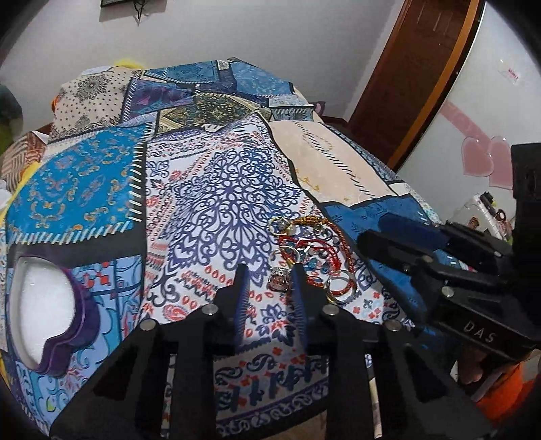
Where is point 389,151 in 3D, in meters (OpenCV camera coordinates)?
(1.042, -0.589, 1.557)

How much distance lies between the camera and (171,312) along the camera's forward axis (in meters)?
0.10

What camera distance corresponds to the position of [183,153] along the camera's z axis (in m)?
0.23

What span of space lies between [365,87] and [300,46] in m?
0.88

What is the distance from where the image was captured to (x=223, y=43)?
3.189 feet

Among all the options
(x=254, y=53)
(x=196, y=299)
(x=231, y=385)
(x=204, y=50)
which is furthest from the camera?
(x=254, y=53)

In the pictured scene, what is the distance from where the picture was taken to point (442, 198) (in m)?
0.83

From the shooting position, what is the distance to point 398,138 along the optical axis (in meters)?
1.44

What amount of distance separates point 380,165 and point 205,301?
1.145ft

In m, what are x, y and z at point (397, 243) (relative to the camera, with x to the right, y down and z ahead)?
(0.076, 0.015, 0.107)

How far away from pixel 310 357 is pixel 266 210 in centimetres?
11.2

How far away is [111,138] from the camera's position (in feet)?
0.82

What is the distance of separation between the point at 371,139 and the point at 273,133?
6.155ft

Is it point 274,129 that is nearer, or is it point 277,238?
point 277,238

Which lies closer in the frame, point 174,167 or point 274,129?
point 174,167

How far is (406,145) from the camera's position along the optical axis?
96.8 centimetres

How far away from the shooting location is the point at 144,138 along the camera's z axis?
0.26 metres

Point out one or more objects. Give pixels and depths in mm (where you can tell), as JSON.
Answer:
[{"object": "patterned bedspread", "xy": [216, 189], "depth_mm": 158}, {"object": "purple heart-shaped box", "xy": [47, 304]}, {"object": "wooden door", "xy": [416, 68], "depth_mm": 1068}, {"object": "stone", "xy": [278, 279], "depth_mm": 130}]
